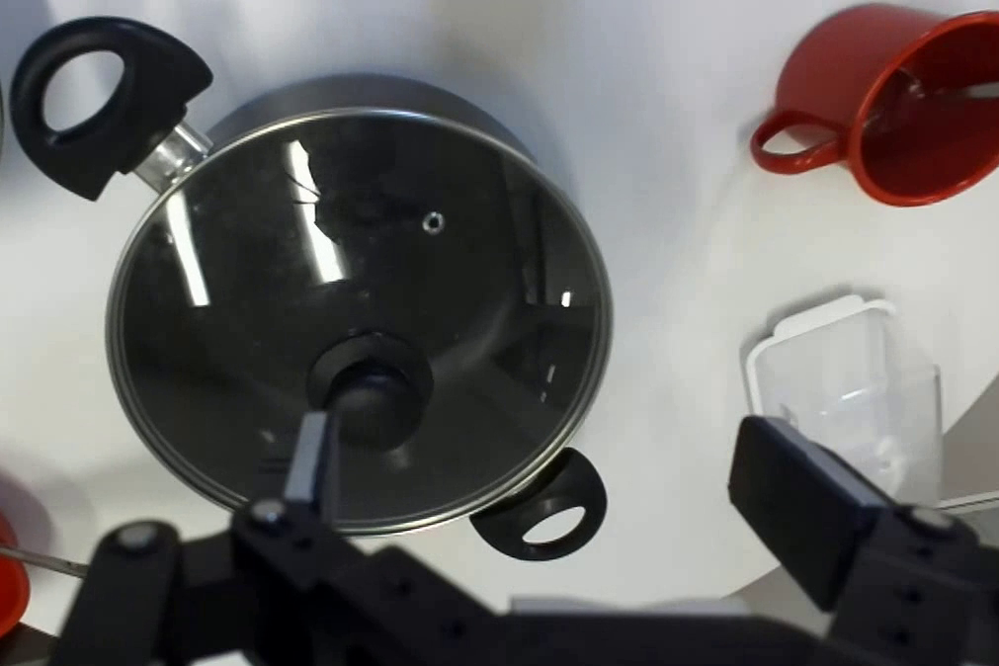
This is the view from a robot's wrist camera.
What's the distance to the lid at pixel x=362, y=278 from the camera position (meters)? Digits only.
0.334
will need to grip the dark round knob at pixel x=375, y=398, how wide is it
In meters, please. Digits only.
0.042
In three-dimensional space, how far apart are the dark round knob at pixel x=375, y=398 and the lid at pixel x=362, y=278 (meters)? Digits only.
0.058
